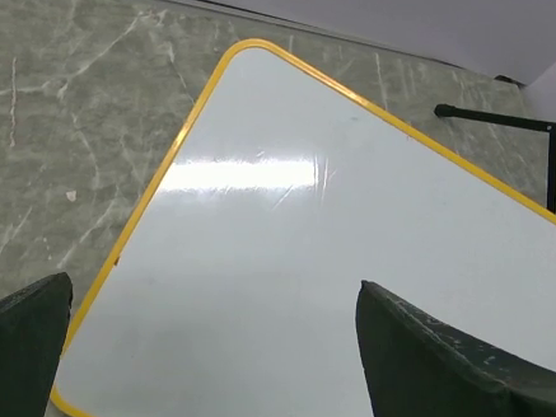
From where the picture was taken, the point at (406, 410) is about 108 millimeters away.
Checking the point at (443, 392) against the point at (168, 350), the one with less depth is the point at (443, 392).
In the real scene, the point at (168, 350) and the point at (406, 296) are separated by 167 millimeters, point to point.
